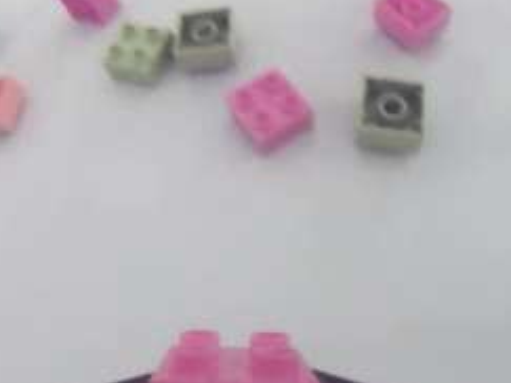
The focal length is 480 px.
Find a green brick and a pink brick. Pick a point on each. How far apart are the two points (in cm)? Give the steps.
Green brick: at (137, 55), depth ≈ 24.3 cm
Pink brick: at (274, 112), depth ≈ 22.1 cm
Difference across the image ≈ 8.3 cm
Depth difference = 24.3 - 22.1 = 2.2 cm
Total distance = sqrt(difference across the image^2 + depth difference^2) = sqrt(8.3^2 + 2.2^2) = 8.6 cm
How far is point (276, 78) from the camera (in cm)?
22.3
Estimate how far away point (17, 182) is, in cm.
26.1
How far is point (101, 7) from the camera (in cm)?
26.7
